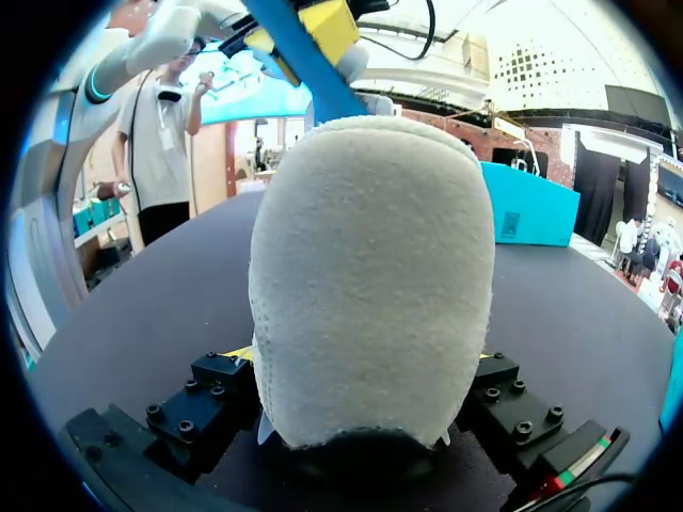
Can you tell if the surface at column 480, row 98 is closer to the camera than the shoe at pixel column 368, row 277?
No
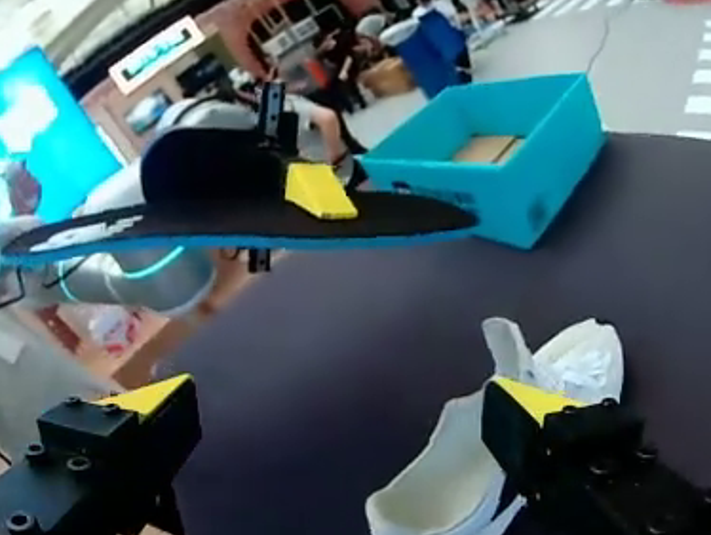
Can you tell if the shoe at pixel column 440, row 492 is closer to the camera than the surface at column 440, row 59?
Yes
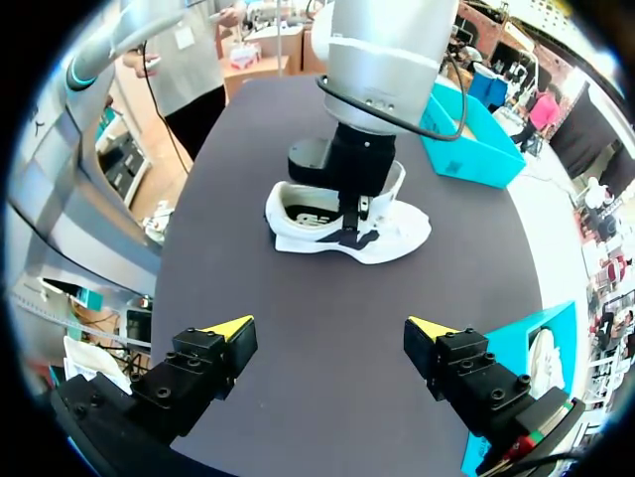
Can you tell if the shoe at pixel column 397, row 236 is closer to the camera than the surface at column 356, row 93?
No
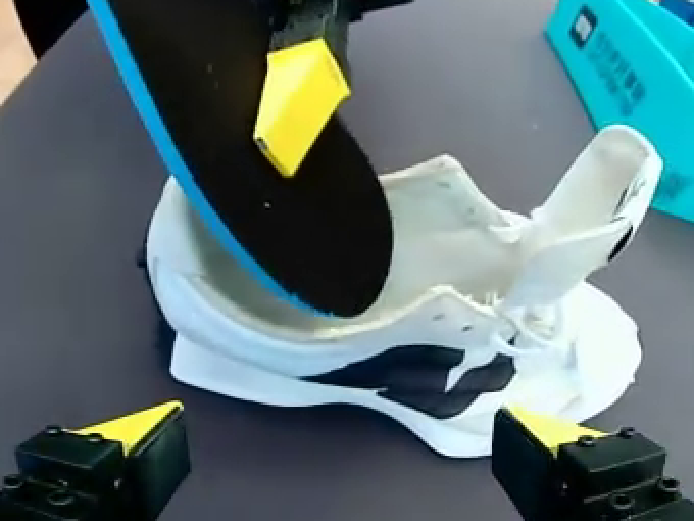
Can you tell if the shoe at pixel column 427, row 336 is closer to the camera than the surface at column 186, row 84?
No
